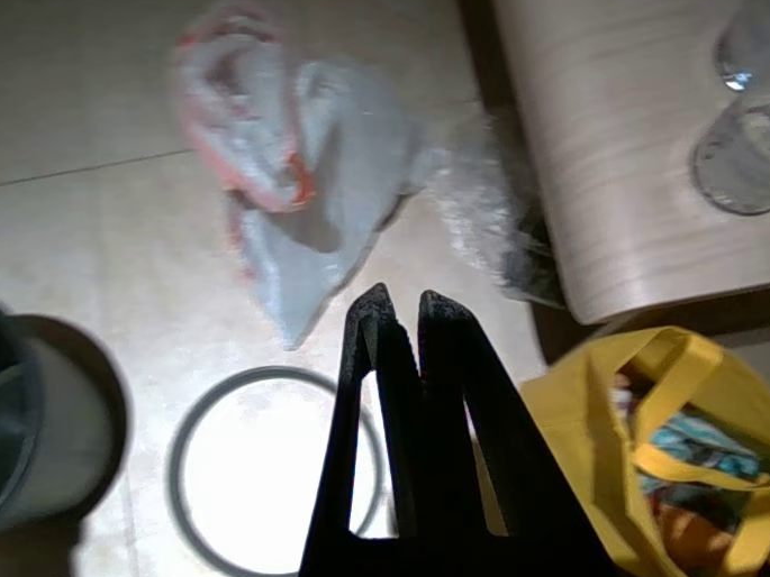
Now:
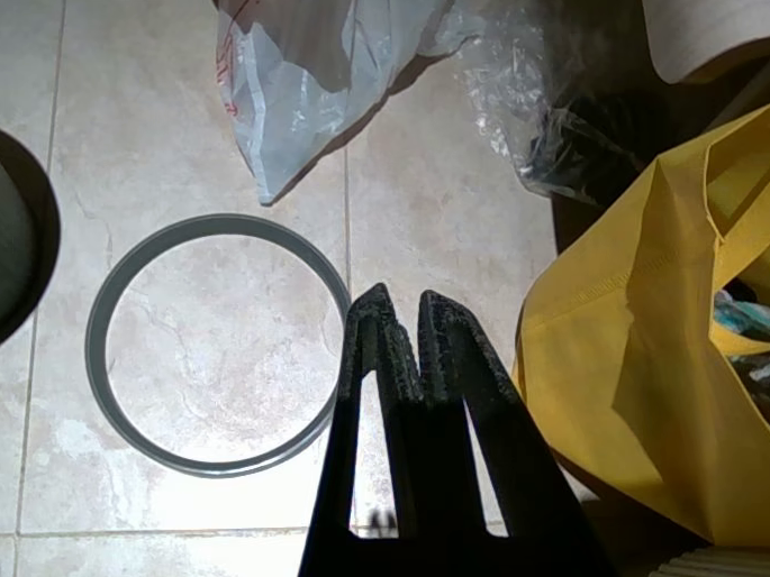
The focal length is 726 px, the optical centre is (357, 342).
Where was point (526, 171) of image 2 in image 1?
[503, 283]
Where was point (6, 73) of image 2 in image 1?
[60, 271]
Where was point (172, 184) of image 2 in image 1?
[212, 344]
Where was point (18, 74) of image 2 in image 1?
[70, 270]
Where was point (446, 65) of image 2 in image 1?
[422, 196]
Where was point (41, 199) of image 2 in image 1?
[110, 378]
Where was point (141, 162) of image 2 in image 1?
[183, 329]
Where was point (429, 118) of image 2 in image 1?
[415, 247]
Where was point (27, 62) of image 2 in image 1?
[75, 258]
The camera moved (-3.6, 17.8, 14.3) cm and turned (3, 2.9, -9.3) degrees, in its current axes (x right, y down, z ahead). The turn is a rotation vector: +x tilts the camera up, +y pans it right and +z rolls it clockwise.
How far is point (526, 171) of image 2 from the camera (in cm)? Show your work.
Match in image 1: (503, 283)
Lens distortion: small
Without the rotation = (503, 283) rotated by (-3, -2.9, 9.3) degrees = (469, 342)
Disparity in y = 342 - 171 = 171 px
Pixels from centre = 342 - 342 = 0 px
Depth = (focal length × move down - pixels from centre × move ahead) / disparity = (726 × 17.8 - 0 × 14.3) / 171 = (12922.8 - 0) / 171 = 12922.8 / 171 = 75.6 cm
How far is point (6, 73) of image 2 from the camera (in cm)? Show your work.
Match in image 1: (60, 271)
Lens distortion: small
Without the rotation = (60, 271) rotated by (-3, -2.9, 9.3) degrees = (31, 257)
Disparity in y = 257 - 73 = 184 px
Pixels from centre = 257 - 342 = -85 px
Depth = (focal length × move down - pixels from centre × move ahead) / disparity = (726 × 17.8 - (-85) × 14.3) / 184 = (12922.8 - (-1215.5)) / 184 = 14138.3 / 184 = 76.8 cm
